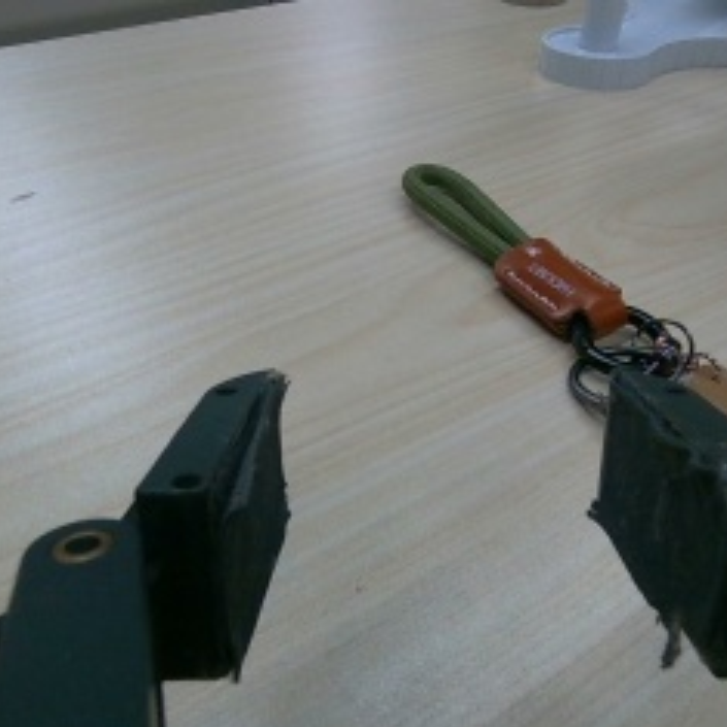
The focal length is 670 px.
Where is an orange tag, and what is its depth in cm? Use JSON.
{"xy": [552, 286], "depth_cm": 19.3}
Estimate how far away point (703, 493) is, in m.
0.072
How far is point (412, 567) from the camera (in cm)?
13.8
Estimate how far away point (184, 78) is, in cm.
34.7
